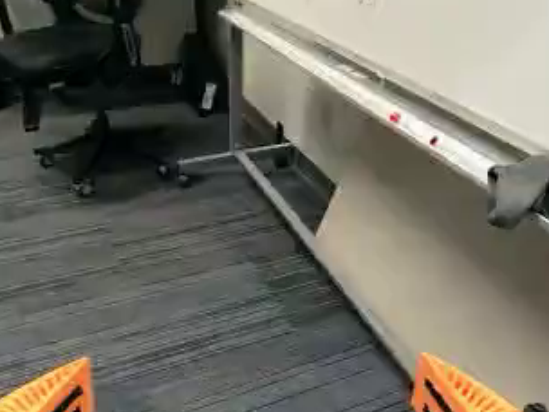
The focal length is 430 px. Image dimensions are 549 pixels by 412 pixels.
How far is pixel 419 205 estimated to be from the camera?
3.577ft

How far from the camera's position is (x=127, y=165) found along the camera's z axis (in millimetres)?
2039

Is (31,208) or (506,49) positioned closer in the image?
(506,49)

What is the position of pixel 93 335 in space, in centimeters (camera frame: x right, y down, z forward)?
(-53.1, 37.5, 117.2)

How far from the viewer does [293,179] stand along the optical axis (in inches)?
77.36

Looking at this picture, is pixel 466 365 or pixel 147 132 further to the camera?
pixel 147 132

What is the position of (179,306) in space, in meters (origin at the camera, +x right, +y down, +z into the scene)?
(-0.298, 0.313, 1.290)

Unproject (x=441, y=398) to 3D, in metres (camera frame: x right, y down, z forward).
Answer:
(0.061, 0.071, 0.152)

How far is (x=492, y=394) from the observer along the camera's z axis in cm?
14.8

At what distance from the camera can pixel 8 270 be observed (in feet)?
4.541

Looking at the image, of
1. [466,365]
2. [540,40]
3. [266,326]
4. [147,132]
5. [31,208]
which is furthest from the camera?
[147,132]

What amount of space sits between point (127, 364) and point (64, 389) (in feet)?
3.510

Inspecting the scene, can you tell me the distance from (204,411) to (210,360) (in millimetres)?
156

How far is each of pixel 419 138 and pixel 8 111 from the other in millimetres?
2597

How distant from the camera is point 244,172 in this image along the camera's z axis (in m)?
2.020

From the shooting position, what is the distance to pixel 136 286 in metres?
1.354

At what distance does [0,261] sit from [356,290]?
1218 millimetres

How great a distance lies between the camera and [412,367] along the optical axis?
3.532ft

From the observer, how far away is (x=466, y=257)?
37.79 inches

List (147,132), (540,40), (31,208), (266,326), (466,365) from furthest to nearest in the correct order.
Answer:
1. (147,132)
2. (31,208)
3. (266,326)
4. (466,365)
5. (540,40)

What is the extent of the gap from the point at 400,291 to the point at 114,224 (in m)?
1.084

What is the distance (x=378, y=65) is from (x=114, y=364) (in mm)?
980

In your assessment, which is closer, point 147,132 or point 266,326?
point 266,326
